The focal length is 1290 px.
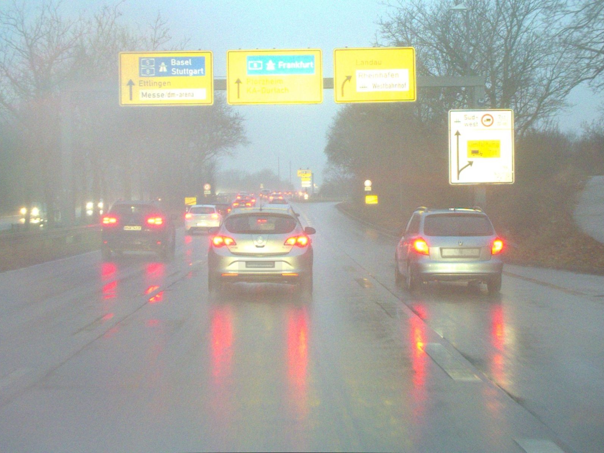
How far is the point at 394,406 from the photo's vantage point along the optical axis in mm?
47489

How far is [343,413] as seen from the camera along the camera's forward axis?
47.4 meters

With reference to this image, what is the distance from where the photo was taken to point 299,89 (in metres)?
47.3

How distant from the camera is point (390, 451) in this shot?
1862 inches

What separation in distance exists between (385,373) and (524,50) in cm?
1276

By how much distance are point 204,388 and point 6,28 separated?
1478 cm

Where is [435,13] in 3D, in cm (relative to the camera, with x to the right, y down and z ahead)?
(486, -767, 4696)

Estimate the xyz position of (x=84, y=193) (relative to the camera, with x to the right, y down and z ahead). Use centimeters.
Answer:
(-796, -122, 4721)

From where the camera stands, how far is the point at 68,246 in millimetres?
41865

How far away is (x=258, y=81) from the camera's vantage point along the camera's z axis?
47.3 meters

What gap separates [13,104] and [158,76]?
5322 millimetres

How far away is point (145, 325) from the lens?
47430mm

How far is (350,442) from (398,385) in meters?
2.70

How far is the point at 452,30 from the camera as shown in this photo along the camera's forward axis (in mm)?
47032

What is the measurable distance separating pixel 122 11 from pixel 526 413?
2062cm

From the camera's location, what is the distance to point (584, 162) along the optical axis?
4705cm

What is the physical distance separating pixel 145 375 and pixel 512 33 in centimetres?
1821

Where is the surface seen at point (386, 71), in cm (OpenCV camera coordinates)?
(310, -562, 4734)
